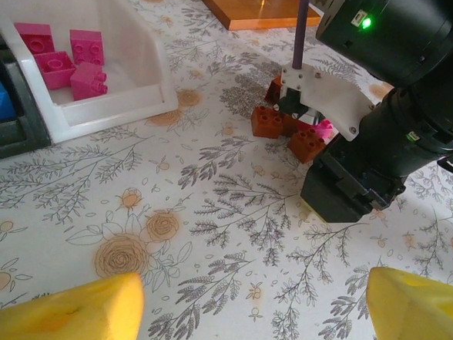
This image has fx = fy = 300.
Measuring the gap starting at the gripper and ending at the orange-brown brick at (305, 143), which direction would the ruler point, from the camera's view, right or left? right
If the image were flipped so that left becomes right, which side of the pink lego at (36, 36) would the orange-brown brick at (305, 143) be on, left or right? left
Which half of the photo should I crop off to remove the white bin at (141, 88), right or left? left
